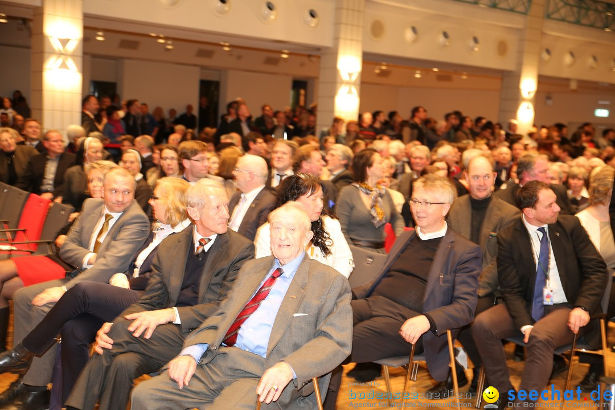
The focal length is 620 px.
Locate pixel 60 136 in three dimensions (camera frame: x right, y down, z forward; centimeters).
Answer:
(-289, -80, 723)

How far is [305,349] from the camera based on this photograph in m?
2.75

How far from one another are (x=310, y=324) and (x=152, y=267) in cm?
107

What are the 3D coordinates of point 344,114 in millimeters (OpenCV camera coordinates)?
(735, -1806, 12406)

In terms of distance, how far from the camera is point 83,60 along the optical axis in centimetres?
1609

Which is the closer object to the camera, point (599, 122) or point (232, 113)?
point (232, 113)

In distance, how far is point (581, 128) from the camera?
46.7ft

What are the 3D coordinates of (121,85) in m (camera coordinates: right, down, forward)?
(-5.10, -3.29, 17.00)

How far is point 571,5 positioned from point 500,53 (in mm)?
2722

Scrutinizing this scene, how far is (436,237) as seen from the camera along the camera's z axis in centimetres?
379

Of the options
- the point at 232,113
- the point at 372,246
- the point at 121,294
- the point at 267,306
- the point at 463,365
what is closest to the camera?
the point at 267,306

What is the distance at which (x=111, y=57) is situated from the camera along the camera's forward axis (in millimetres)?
16984

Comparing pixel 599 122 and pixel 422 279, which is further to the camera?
pixel 599 122

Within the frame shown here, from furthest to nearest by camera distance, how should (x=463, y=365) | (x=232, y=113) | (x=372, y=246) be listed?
(x=232, y=113), (x=372, y=246), (x=463, y=365)

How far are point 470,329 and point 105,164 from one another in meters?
3.13

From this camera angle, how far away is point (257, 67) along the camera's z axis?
759 inches

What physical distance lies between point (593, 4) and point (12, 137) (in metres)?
14.9

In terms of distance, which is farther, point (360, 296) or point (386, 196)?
point (386, 196)

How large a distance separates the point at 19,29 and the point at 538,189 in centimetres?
1477

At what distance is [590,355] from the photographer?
4.25 m

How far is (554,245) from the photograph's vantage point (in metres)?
3.92

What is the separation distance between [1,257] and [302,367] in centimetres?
347

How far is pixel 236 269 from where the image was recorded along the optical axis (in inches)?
131
